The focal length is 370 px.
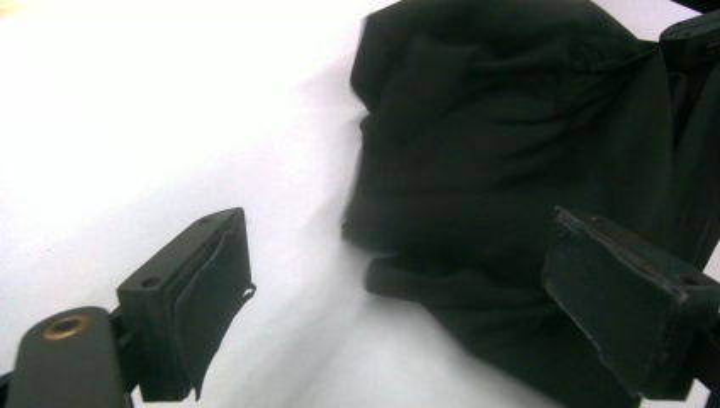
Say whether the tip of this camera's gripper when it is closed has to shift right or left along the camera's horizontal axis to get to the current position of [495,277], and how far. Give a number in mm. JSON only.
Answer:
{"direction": "right", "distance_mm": 51}

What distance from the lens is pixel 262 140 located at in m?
0.205

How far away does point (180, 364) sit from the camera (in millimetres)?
68

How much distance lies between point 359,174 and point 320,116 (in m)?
0.048

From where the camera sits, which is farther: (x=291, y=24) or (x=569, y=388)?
(x=291, y=24)

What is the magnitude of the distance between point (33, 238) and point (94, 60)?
4.88 inches

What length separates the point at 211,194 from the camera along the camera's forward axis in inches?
7.13

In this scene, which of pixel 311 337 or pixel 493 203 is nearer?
pixel 311 337

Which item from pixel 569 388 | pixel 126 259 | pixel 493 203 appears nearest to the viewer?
pixel 569 388

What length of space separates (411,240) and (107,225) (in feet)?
0.453

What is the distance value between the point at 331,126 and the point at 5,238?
0.160 m

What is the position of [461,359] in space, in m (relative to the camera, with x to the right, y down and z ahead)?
(0.042, 0.064, 0.152)

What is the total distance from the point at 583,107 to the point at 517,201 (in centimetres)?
7.5

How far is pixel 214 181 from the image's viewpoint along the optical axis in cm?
18.6

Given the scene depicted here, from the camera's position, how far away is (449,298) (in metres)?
0.158

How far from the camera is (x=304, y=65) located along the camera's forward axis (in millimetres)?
247

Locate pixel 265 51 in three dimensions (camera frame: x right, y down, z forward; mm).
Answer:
(-64, -104, 250)

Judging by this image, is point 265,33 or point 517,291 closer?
point 517,291

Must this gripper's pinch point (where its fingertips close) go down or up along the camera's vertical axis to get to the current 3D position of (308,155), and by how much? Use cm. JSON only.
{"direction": "up", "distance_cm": 3.4}

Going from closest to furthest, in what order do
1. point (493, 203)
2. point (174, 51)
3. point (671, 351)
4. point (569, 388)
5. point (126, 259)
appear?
point (671, 351)
point (569, 388)
point (126, 259)
point (493, 203)
point (174, 51)

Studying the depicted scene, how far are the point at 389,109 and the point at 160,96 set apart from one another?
134 mm

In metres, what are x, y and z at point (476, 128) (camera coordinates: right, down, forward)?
(0.065, -0.042, 0.206)

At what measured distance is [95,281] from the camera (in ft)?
0.493

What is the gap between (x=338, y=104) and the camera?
230mm

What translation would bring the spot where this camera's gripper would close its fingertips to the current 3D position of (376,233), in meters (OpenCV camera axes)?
(-0.002, 0.006, 0.062)

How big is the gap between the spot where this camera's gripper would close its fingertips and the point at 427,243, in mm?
64

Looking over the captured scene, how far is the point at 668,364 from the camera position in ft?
0.205
